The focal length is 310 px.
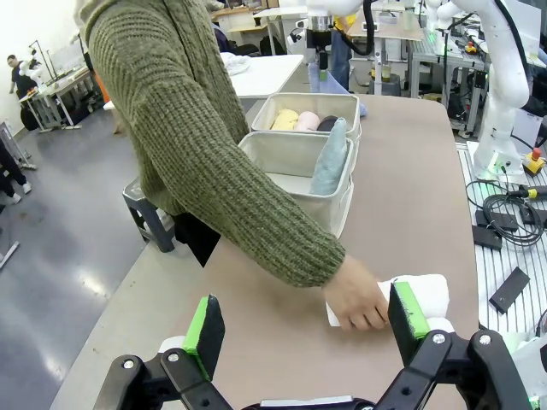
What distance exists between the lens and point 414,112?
102.4 centimetres

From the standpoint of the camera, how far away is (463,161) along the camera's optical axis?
3.305 feet

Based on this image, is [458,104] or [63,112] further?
[63,112]

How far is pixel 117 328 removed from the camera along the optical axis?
154.9 centimetres

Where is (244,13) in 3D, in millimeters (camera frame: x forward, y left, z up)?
(3574, 352, 2612)

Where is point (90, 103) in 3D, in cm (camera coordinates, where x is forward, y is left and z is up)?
(417.5, 289.2, 167.1)

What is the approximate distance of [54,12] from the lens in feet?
11.671

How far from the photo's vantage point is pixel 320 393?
1.495 ft

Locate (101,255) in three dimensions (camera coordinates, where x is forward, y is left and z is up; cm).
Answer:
(198.9, 122.4, -34.2)

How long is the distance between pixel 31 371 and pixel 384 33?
346.4cm

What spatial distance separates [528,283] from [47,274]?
110.11 inches

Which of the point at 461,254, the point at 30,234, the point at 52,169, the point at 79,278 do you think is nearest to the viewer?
the point at 461,254

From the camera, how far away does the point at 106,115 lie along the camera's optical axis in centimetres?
392.5

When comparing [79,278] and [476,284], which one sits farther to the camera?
[79,278]

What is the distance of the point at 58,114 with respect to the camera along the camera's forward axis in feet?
12.646

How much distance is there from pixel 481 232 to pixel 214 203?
0.772 metres

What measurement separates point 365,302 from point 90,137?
160.62 inches

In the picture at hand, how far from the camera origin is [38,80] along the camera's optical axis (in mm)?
3729

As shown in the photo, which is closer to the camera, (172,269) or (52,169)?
(172,269)

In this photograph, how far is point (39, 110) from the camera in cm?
389.8

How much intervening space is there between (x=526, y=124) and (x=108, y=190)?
3525mm

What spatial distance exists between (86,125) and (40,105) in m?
1.170

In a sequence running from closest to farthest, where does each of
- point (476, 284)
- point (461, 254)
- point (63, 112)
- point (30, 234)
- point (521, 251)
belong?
point (476, 284) → point (461, 254) → point (521, 251) → point (30, 234) → point (63, 112)
